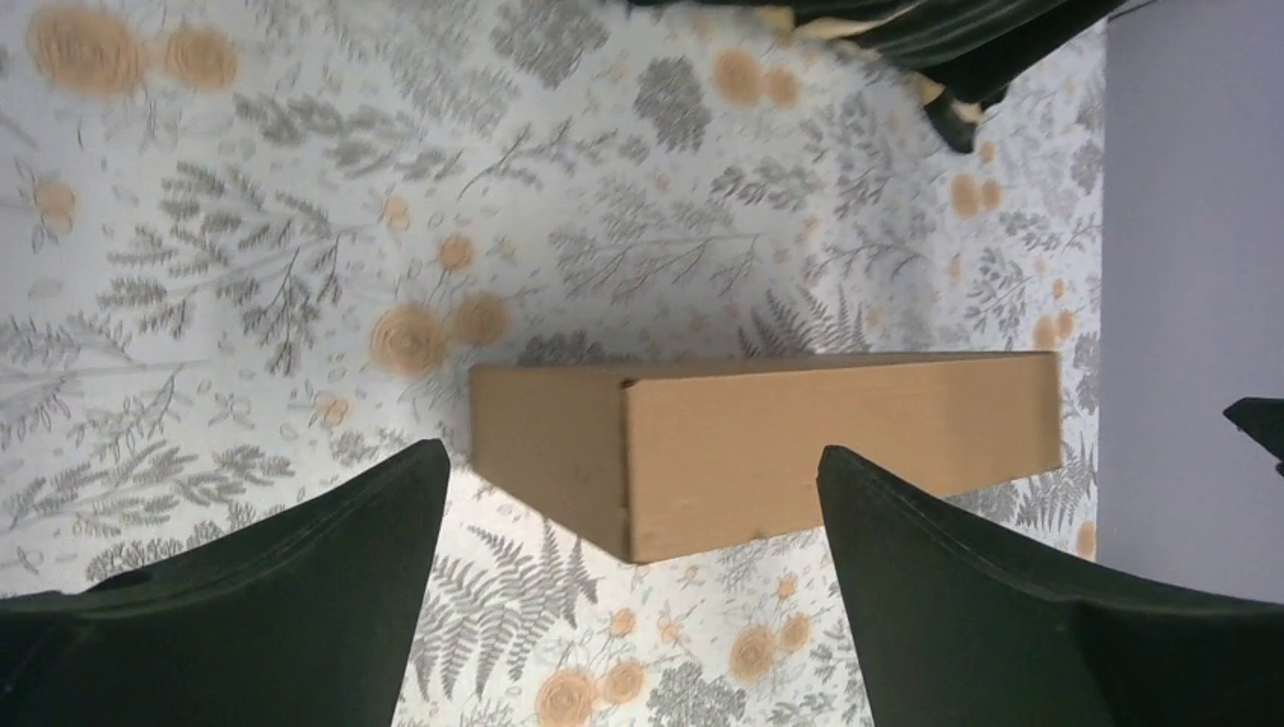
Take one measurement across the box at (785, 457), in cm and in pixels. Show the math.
True span ≈ 30.6 cm
Edge pixels: (474, 467), (1060, 449)
Apparent span = √((1060 - 474)² + (467 - 449)²) = 586 px
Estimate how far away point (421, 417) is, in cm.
35.2
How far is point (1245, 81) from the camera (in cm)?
64.9
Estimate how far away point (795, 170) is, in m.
0.48
